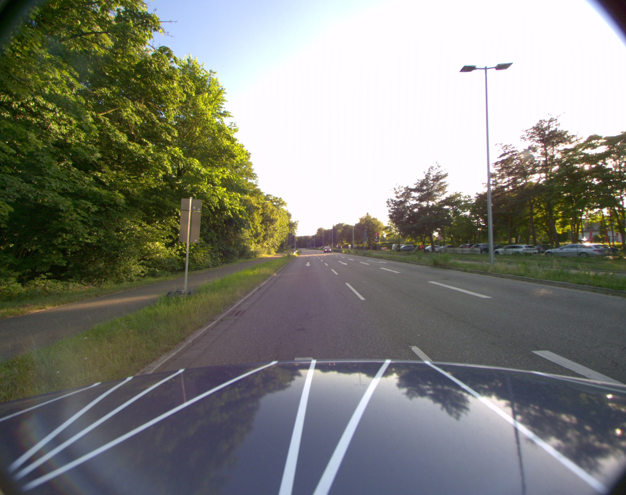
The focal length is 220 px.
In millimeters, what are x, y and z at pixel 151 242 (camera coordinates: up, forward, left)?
(378, 10704, 7913)

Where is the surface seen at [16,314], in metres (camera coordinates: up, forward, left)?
(-1.52, 5.23, 7.08)

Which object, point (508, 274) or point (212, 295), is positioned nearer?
point (212, 295)

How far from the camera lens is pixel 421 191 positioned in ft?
120

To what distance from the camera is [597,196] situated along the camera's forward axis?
91.2 ft

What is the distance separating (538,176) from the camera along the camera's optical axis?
3338 cm

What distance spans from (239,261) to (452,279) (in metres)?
20.0

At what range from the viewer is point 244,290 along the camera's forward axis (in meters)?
7.95

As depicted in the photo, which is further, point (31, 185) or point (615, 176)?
point (615, 176)

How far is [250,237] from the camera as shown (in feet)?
89.5

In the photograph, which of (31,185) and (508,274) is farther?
(508,274)

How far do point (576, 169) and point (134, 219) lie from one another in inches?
1869

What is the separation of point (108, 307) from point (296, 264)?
16097 mm

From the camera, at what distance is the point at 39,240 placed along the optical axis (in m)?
7.07

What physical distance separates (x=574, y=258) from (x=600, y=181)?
1602 centimetres

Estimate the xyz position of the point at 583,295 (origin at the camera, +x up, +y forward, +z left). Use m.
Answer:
(-1.32, 6.41, -7.84)

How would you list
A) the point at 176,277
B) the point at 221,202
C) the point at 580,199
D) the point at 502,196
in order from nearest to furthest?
the point at 176,277 < the point at 221,202 < the point at 580,199 < the point at 502,196

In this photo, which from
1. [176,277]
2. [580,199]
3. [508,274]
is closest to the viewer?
[508,274]

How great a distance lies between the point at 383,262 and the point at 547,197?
34282mm

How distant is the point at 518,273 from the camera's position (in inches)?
363

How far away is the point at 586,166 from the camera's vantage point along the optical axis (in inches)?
1127

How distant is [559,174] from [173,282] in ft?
152

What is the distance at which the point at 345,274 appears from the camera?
41.8 ft
